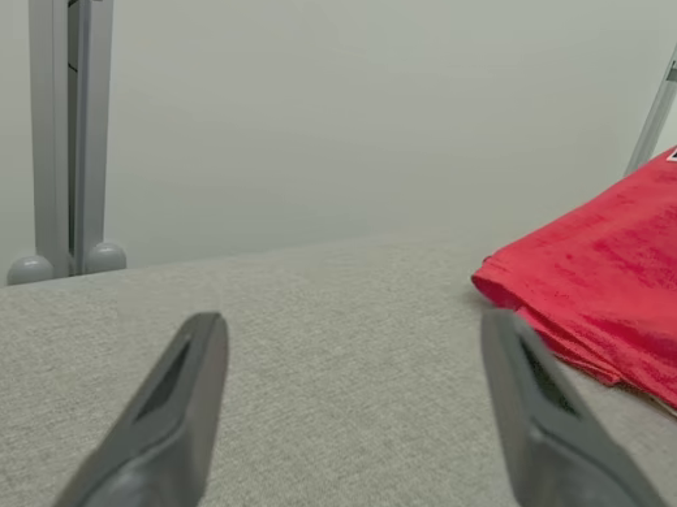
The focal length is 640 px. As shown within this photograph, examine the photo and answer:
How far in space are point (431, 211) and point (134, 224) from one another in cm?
44.0

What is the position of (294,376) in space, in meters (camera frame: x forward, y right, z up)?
(0.289, -0.020, -0.056)

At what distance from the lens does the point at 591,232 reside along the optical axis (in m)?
0.360

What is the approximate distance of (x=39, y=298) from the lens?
32.5 centimetres

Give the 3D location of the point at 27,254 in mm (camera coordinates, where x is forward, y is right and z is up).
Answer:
(608, -290, -1)

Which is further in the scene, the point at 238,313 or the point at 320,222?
the point at 320,222

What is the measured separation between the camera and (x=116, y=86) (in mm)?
609

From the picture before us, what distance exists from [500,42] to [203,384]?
88.4 cm

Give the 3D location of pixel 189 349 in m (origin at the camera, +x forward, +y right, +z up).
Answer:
(0.094, -0.022, -0.014)

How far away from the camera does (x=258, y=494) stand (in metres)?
0.216

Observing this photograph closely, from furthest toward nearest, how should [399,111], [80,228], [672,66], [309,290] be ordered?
1. [672,66]
2. [399,111]
3. [80,228]
4. [309,290]

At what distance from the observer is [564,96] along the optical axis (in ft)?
3.334

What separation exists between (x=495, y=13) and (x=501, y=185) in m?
0.275

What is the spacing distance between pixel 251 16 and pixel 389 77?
8.05 inches

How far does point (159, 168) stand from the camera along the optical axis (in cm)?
66.9

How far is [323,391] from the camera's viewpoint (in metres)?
0.281

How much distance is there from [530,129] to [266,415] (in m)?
0.858

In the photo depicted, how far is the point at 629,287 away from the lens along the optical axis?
0.342 metres

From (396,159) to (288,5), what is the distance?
0.260 metres

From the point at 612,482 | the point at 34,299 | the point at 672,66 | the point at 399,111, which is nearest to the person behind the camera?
the point at 612,482

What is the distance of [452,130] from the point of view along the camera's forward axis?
0.901m

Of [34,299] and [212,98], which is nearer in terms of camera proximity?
[34,299]

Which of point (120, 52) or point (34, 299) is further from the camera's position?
point (120, 52)
